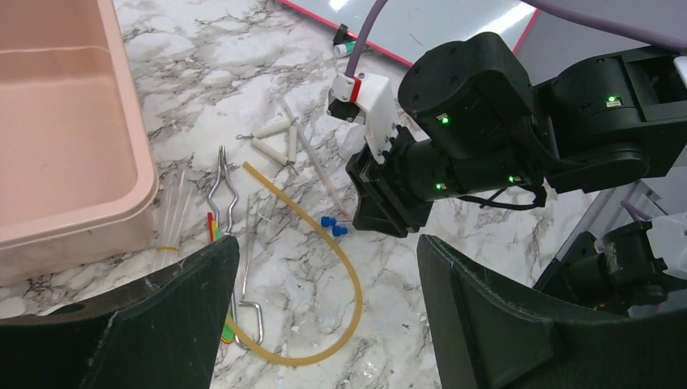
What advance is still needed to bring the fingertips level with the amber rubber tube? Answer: around 24 millimetres
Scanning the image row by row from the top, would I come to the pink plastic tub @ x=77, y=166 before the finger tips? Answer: yes
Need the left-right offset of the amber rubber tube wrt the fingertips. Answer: left 65 millimetres
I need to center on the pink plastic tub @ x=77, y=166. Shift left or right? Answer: left
